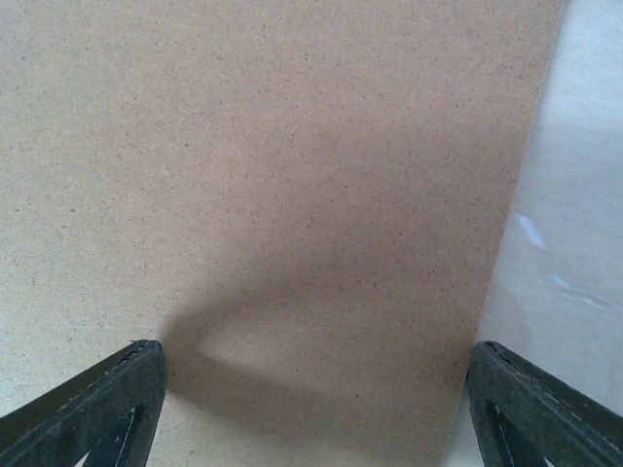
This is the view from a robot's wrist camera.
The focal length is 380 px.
* **point-to-point distance the spot at (x=589, y=190)–the spot at (x=424, y=364) (centimetres):** 5.8
* **3D distance between the spot at (x=192, y=181) and the spot at (x=572, y=113) (centimetres):** 9.8
* **depth of the spot at (x=573, y=106) (centimetres):** 9.1
